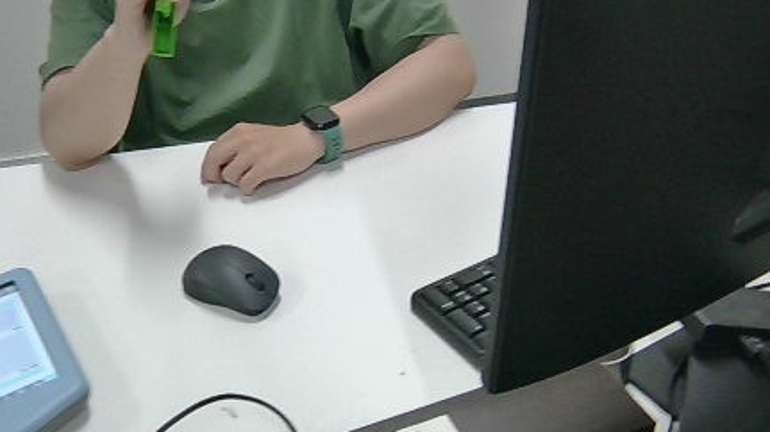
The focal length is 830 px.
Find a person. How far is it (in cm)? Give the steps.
Pixel: (258, 9)
Opposite edges: (50, 20), (452, 20)
Size in pixels = 452 - 50 = 402 px
Actual size ≈ 51.5 cm
Depth = focal length * actual size / size in pixels = 830 * 51.5 / 402 = 106.3 cm
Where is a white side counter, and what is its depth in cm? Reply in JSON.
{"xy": [277, 345], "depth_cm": 76.0}
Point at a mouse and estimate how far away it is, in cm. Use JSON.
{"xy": [231, 279], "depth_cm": 79.8}
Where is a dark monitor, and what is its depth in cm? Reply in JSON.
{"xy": [708, 99], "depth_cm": 42.5}
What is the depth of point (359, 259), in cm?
85.0
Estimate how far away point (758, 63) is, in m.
0.427
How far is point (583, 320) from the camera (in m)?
0.497
